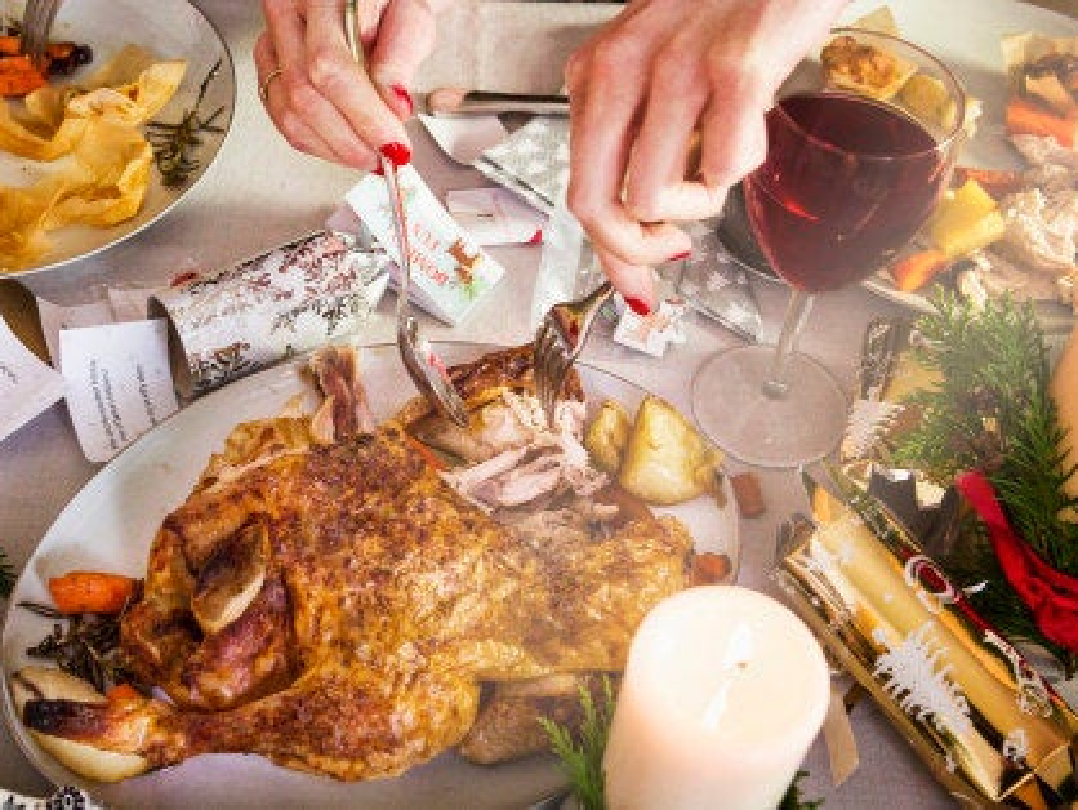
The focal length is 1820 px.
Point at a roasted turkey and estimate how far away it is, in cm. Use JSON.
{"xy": [359, 602], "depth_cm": 70.9}
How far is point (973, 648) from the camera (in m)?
0.68
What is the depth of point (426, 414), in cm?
80.4
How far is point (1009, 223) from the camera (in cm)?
84.8
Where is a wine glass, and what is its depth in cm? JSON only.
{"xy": [831, 230], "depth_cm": 74.4}
